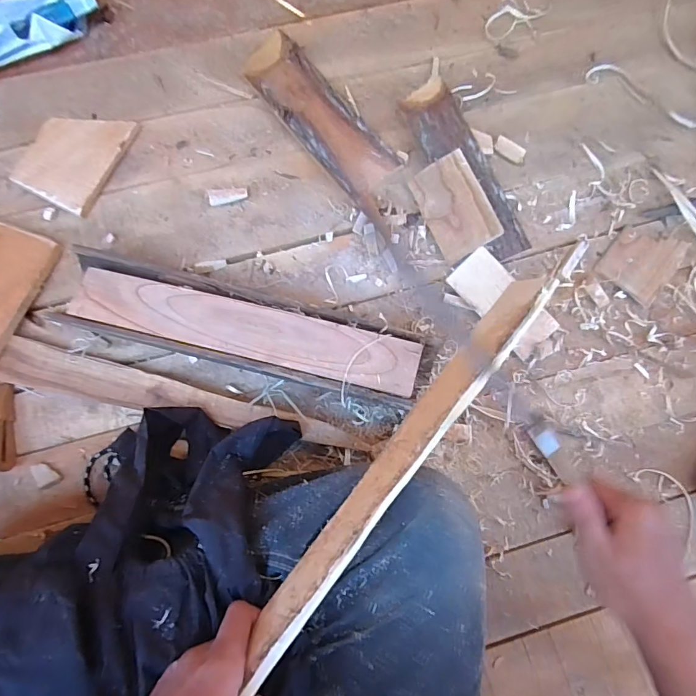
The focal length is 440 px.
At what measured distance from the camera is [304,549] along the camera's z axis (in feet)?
1.07

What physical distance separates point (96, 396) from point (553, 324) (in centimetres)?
55.2

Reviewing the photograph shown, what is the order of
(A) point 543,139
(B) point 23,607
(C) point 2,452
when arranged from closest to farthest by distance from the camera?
(B) point 23,607
(C) point 2,452
(A) point 543,139

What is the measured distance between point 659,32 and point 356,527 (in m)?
0.81

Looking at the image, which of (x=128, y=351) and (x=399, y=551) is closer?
(x=399, y=551)

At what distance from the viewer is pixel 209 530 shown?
0.34m

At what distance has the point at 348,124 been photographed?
59.7cm

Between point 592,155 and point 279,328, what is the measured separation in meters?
0.48

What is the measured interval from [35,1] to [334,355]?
0.60m

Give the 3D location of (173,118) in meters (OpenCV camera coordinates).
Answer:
(-0.228, -0.296, 0.611)

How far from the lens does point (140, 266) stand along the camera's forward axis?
51.6 centimetres

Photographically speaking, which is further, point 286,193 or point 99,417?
point 286,193

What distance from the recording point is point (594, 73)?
0.66m

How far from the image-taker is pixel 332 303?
551 mm

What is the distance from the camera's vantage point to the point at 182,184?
0.59 m

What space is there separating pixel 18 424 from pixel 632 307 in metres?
0.77

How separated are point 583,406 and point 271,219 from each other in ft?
1.49

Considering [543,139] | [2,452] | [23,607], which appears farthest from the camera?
[543,139]

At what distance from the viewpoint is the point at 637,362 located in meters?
0.55

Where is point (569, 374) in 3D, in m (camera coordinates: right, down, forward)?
(0.276, 0.035, 0.546)

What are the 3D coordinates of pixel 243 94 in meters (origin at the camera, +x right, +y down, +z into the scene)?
(-0.138, -0.331, 0.621)

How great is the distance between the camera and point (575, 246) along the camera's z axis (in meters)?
0.58

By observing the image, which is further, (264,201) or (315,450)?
(264,201)
